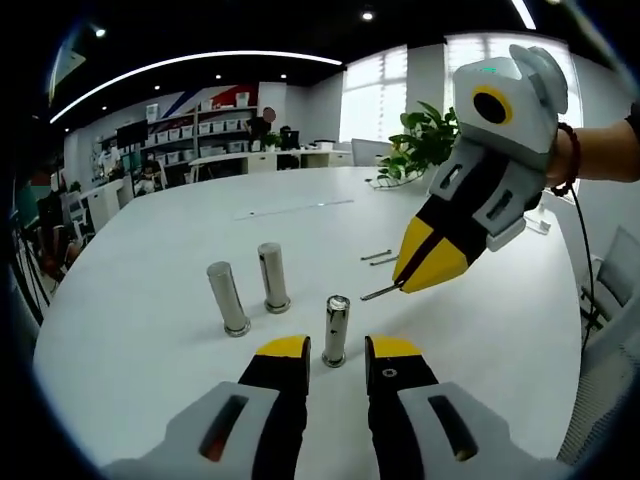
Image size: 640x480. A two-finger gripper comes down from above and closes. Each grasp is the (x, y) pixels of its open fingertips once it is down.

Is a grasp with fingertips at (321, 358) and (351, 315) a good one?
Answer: Yes

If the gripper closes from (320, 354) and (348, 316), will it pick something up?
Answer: Yes

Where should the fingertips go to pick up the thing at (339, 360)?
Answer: [[310, 360], [355, 311]]

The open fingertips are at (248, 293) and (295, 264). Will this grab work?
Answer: Yes

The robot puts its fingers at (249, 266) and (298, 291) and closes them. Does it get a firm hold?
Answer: Yes

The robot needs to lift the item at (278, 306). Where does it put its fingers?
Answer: [[250, 281], [296, 275]]

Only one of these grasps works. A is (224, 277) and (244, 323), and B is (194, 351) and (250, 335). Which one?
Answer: A

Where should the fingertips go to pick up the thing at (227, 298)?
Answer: [[204, 306], [251, 292]]

